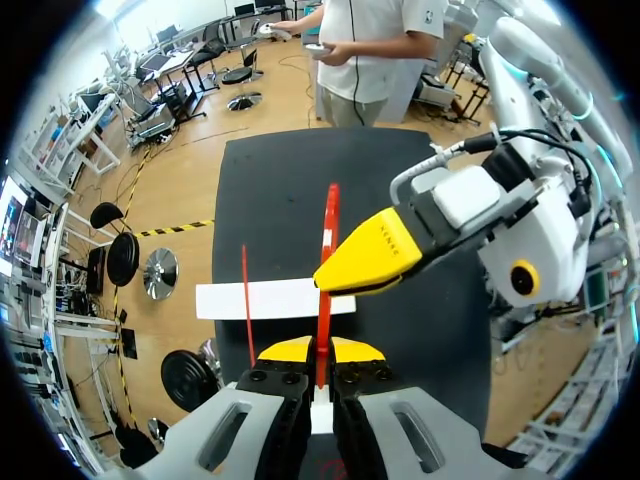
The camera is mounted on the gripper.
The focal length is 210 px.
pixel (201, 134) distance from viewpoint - 1.591 m
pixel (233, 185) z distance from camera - 0.514 m
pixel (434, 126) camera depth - 1.736 m
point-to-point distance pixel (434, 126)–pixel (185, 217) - 2.452 m
